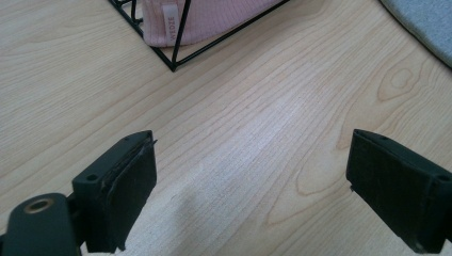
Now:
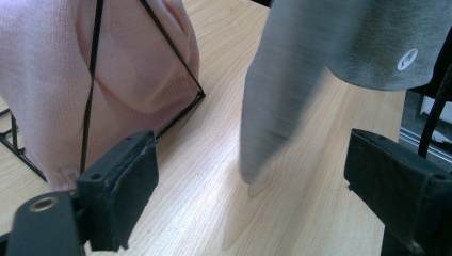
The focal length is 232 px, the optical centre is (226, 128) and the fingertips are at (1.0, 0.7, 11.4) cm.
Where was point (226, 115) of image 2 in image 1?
[353, 4]
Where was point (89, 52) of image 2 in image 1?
out of view
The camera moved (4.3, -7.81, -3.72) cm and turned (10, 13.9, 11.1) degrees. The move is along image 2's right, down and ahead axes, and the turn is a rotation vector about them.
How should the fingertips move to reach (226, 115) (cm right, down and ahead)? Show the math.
In image 1: (353, 4)
Lens distortion: small
With the camera's turn undone = (353, 4) rotated by (-10, -13.9, -11.1) degrees = (263, 46)
Disparity in y = 46 - 115 = -69 px
Pixels from centre = 46 - 128 = -82 px
Depth = (focal length * move down - pixels from centre * move ahead) / disparity = (232 * (-7.81) - (-82) * (-3.72)) / (-69) = (-1811.92 - 305.04) / (-69) = -2116.96 / (-69) = 30.7 cm
Right of the camera = (x - centre x) * depth / focal length = (226 - 226) * 30.7 / 232 = 0.0 cm
Down from the camera = (y - centre y) * depth / focal length = (115 - 128) * 30.7 / 232 = -1.7 cm
From the fingertips = (right, down, depth) - fingertips = (0.0, -1.7, 30.7) - (1.0, 0.7, 11.4) = (-1.0, -2.4, 19.3) cm
Would the fingertips close on that exact spot? no
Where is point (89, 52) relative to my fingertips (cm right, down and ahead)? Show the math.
In image 1: out of view, so can't triangulate
Depth by eye: about 13.9 cm
Right of the camera = (x - centre x) * depth / focal length = (89 - 226) * 13.9 / 232 = -8.2 cm
Down from the camera = (y - centre y) * depth / focal length = (52 - 128) * 13.9 / 232 = -4.6 cm
From the fingertips = (right, down, depth) - fingertips = (-8.2, -4.6, 13.9) - (1.0, 0.7, 11.4) = (-9.2, -5.3, 2.5) cm
Would the fingertips close on that exact spot? no
